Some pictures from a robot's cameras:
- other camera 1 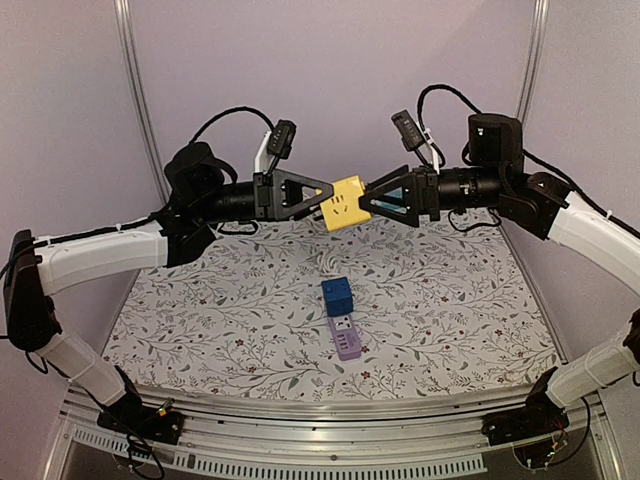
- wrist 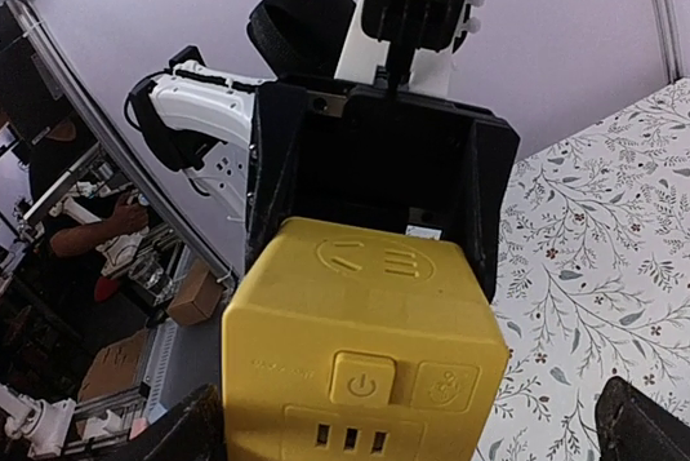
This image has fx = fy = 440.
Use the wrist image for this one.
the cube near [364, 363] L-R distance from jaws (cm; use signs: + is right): -0.9
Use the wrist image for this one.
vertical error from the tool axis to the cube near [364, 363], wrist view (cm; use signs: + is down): -2.2
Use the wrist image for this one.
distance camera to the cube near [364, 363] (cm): 8.1
